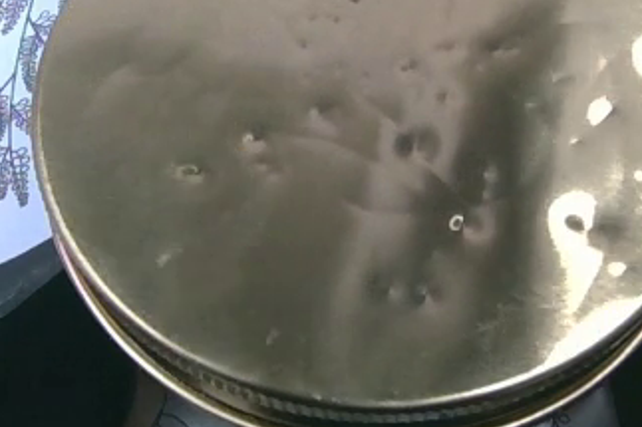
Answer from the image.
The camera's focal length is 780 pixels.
**Question:** Sideways distance, fingertips to the lid? Reply in plain English.
**Answer:** About 1 mm to the right, I think.

